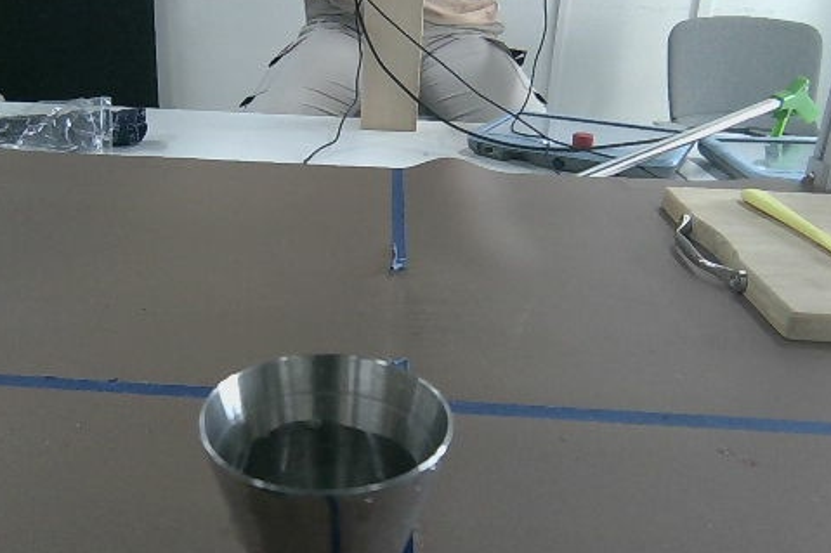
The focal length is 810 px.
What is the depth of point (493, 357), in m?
0.41
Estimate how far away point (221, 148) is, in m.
1.20
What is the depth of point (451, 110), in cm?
160.9
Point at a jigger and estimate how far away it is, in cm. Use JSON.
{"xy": [327, 444], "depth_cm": 16.9}
